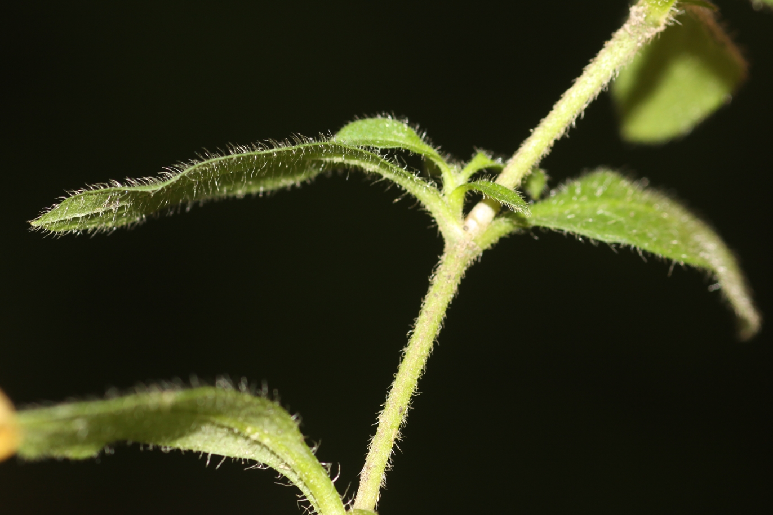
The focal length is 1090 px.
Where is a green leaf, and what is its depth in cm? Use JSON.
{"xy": [225, 184], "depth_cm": 7.4}
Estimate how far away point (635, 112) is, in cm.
10.3
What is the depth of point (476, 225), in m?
0.075
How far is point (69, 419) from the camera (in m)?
0.052
